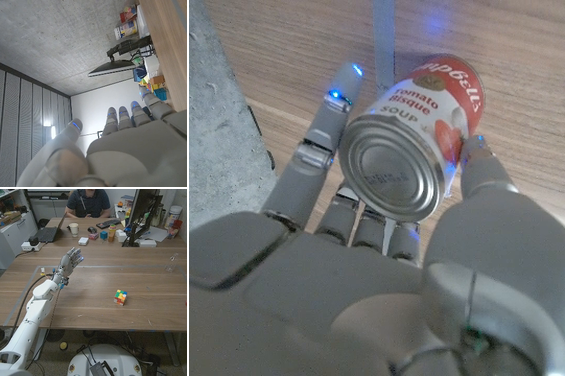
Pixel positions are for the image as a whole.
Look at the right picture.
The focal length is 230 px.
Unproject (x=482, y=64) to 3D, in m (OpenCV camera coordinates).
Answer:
(0.078, -0.083, 0.161)

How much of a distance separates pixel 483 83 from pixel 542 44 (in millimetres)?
41

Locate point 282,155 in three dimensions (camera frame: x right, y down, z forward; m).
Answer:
(-0.143, -0.047, 0.387)

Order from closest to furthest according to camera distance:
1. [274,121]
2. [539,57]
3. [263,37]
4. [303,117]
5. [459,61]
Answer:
1. [539,57]
2. [459,61]
3. [263,37]
4. [303,117]
5. [274,121]

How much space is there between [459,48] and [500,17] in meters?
0.03

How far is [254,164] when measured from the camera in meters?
0.39

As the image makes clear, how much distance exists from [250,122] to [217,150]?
56mm

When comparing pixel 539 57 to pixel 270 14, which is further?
pixel 270 14

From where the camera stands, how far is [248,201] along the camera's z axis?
40.7 centimetres

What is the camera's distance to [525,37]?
13.9 centimetres

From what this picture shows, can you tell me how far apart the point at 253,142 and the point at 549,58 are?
15.05 inches

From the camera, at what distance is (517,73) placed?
152 millimetres

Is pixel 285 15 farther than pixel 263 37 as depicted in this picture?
No

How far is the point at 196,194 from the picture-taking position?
1.113 ft

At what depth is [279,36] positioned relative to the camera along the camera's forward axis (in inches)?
9.91

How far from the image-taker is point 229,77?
1.066 ft

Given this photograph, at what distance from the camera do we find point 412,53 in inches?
7.30

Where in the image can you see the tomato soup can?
[414,133]
